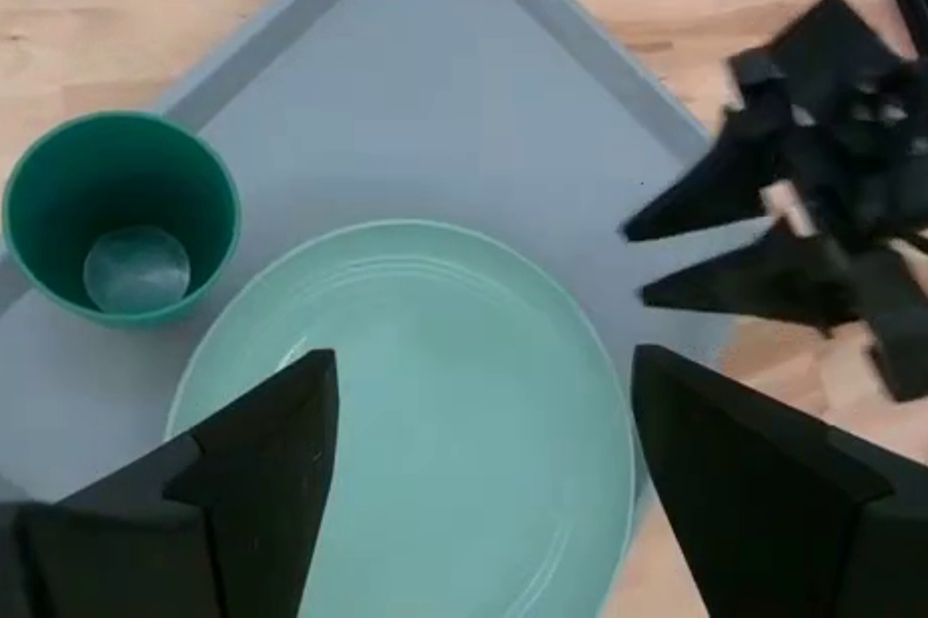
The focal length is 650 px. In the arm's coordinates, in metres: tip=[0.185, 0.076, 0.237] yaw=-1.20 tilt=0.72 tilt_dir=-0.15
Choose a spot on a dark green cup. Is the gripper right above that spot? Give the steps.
Dark green cup: at (123, 209)
Spot straight below the gripper: (248, 417)
Gap right in the picture ≈ -0.069 m
Gap up in the picture ≈ 0.095 m
Picture right, in the arm's axes = (cos(yaw), sin(yaw)) = (cos(-1.20), sin(-1.20)) = (0.362, -0.932)
Picture up, in the arm's axes = (-sin(yaw), cos(yaw)) = (0.932, 0.362)
Move = gap right × picture right + gap up × picture up = -0.069 × (0.362, -0.932) + 0.095 × (0.932, 0.362) = (0.064, 0.099) m
New position = tip + move = (0.185, 0.076) + (0.064, 0.099) = (0.249, 0.175) m
Length of the move = √(0.064² + 0.099²) = 0.118 m
Lined up (within 0.02 m)? 0.118 ≥ 0.02, so no
